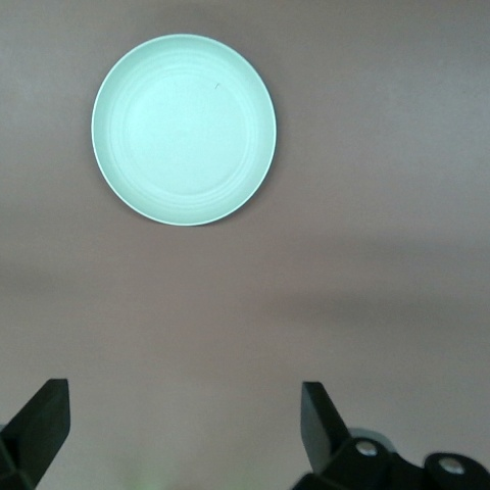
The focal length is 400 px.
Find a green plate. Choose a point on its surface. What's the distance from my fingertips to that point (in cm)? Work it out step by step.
Where the fingertips would meet: at (189, 390), depth ≈ 16.4 cm
Green plate: at (185, 128), depth ≈ 50.1 cm
Ahead = object depth − fingertip depth = 50.1 − 16.4 = 33.7 cm
Right of the fingertips ≈ -2.7 cm
Down from the fingertips ≈ -21.0 cm
Total distance = √(ahead² + right² + down²) = √(33.7² + (-2.7)² + (-21.0)²) = 39.8 cm
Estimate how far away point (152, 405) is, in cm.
60.4
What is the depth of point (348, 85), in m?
0.49
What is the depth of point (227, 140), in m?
0.50
